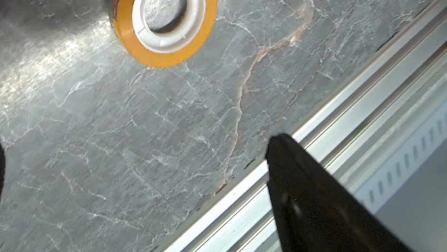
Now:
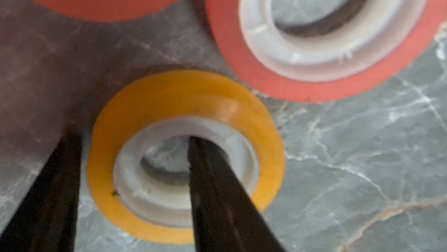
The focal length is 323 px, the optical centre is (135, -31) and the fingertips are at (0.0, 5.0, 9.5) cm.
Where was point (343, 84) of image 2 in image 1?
out of view
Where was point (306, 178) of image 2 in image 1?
[221, 33]
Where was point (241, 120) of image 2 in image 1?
out of view
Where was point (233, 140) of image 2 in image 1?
out of view
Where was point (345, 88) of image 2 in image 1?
out of view
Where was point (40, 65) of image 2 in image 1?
out of view
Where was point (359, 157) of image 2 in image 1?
[243, 16]
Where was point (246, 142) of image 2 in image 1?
out of view
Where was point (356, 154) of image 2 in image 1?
[242, 14]
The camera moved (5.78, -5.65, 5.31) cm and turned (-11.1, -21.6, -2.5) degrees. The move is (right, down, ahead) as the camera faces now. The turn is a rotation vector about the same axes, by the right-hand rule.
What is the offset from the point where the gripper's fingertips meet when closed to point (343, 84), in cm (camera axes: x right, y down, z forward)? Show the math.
In image 1: out of view, so can't triangulate
Estimated depth ≈ 7.7 cm
Right of the camera = (x − centre x) × depth ÷ focal length = (343 − 135) × 7.7 ÷ 323 = 5.0 cm
Down from the camera = (y − centre y) × depth ÷ focal length = (84 − (-31)) × 7.7 ÷ 323 = 2.7 cm
From the fingertips = (right, down, depth) − fingertips = (5.0, 2.7, 7.7) − (0.0, 5.0, 9.5) = (5.0, -2.3, -1.8) cm
Would closing now pinch that exact spot? no
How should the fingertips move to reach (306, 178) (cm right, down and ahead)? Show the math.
In image 1: (221, 33)
Lens distortion: small
Corrected for the turn = (221, 33) rotated by (11.1, 21.6, 2.5) degrees = (368, -18)
Shift in y = -18 − 178 = -196 px
Pixels from centre = -18 − (-31) = 13 px
Depth = (focal length × move down − pixels from centre × move ahead) ÷ shift = (323 × (-5.65) − 13 × 5.31) ÷ (-196) = (-1824.95 − 69.03) ÷ (-196) = -1893.98 ÷ (-196) = 9.7 cm
Right of the camera ≈ 5.1 cm
Down from the camera ≈ 5.9 cm
From the fingertips = (right, down, depth) − fingertips = (5.1, 5.9, 9.7) − (0.0, 5.0, 9.5) = (5.1, 0.9, 0.2) cm
Would closing now pinch that exact spot? no
